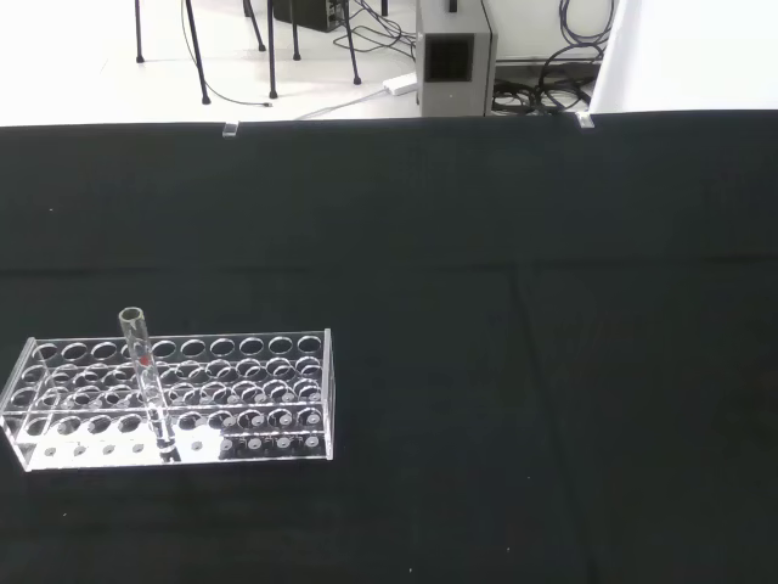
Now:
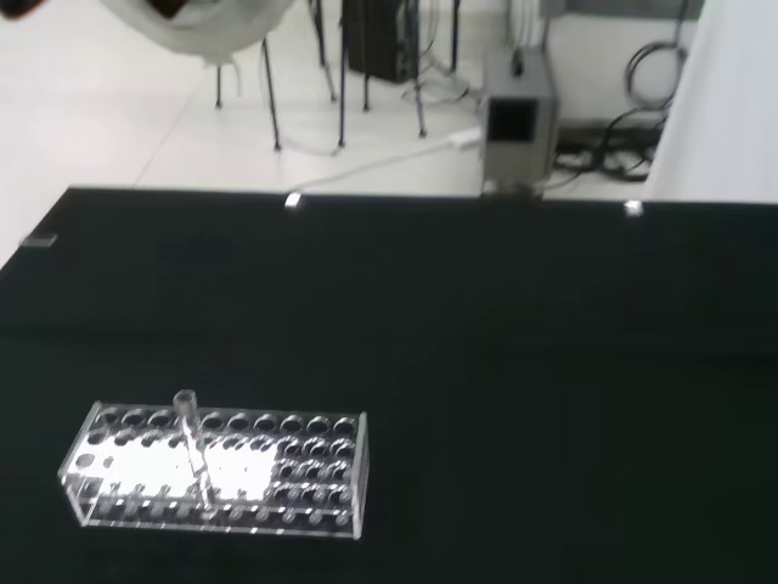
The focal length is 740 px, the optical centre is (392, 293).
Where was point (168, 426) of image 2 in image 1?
[113, 357]
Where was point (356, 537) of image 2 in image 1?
[329, 457]
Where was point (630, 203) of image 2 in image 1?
[580, 115]
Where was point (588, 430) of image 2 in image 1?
[560, 335]
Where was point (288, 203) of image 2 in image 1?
[226, 132]
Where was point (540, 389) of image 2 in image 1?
[507, 300]
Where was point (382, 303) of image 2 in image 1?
[336, 227]
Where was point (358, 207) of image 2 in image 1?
[301, 133]
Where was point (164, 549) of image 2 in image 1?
[121, 486]
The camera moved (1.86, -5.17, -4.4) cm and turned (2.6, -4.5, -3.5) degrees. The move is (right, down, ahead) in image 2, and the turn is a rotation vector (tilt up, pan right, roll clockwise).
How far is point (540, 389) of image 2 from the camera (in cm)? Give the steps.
Match in image 1: (507, 300)
Lens distortion: small
Corrected for the turn = (507, 300) rotated by (-2.6, 4.5, 3.5) degrees = (566, 343)
Shift in y = 343 - 389 = -46 px
Pixels from centre = 343 - 293 = 50 px
Depth = (focal length * move down - pixels from centre * move ahead) / shift = (740 * (-5.17) - 50 * (-4.4)) / (-46) = (-3825.8 - (-220)) / (-46) = -3605.8 / (-46) = 78.4 cm
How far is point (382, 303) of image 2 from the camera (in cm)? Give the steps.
Match in image 1: (336, 227)
Lens distortion: small
Corrected for the turn = (336, 227) rotated by (-2.6, 4.5, 3.5) degrees = (397, 259)
Shift in y = 259 - 303 = -44 px
Pixels from centre = 259 - 293 = -34 px
Depth = (focal length * move down - pixels from centre * move ahead) / shift = (740 * (-5.17) - (-34) * (-4.4)) / (-44) = (-3825.8 - 149.6) / (-44) = -3975.4 / (-44) = 90.4 cm
